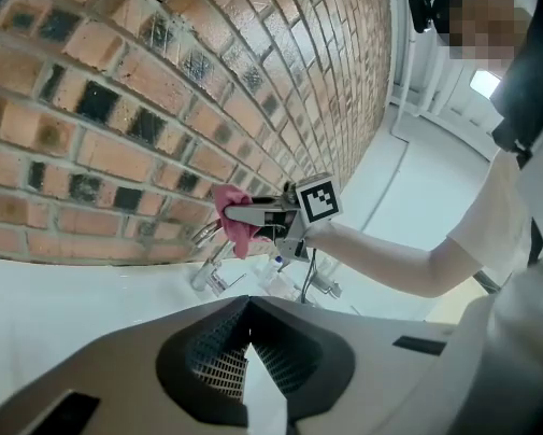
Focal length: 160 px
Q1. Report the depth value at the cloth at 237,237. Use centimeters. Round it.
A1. Its depth is about 28cm.

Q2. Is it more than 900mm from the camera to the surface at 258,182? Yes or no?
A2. No

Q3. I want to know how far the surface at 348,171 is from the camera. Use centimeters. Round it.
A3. It's roughly 135cm from the lens.

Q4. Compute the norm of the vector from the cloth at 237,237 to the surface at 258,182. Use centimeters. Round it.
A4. ~23cm

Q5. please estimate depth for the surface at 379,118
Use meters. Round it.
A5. About 1.27m.

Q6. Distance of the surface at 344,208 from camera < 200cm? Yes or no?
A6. Yes

